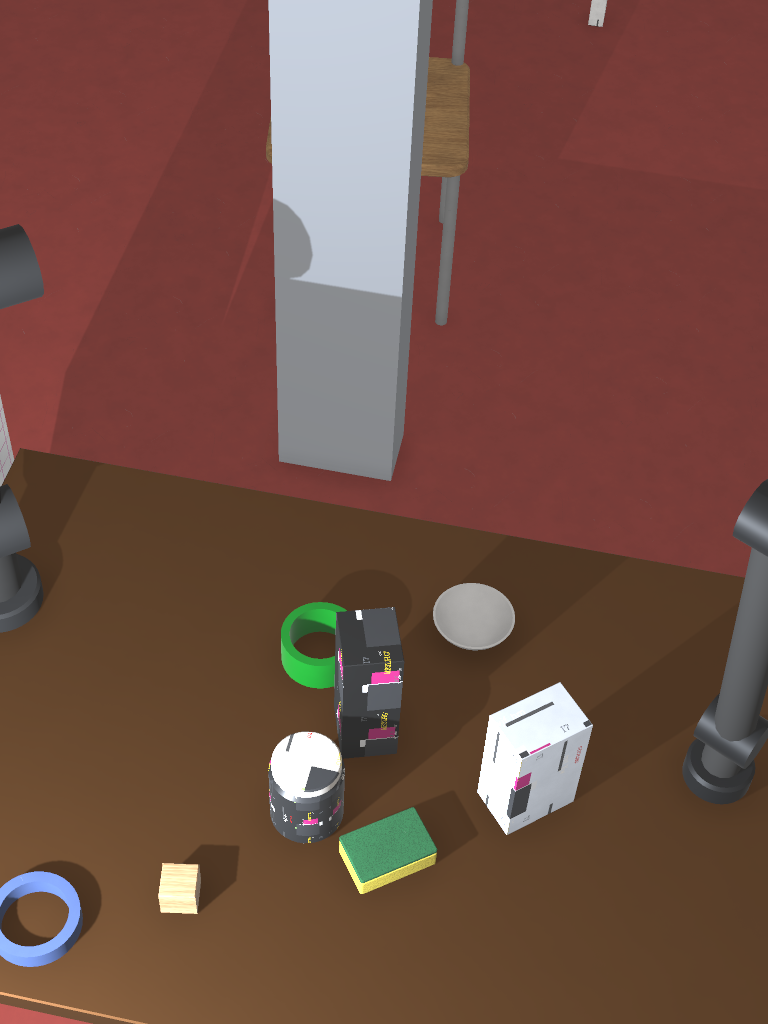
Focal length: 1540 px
Between the surface at 475,640 and the surface at 51,375, the one more in the foreground is the surface at 475,640.
Looking through the camera, the surface at 759,744 is about 1.75 m away.
The distance from the camera to the block located at 179,888 is 1.68 m.
